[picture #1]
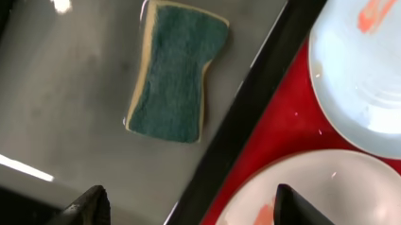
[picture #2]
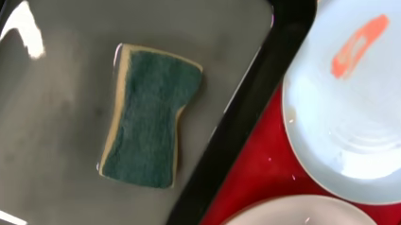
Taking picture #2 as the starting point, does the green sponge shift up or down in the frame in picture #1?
up
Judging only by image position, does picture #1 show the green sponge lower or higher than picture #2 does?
higher
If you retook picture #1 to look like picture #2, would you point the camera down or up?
up
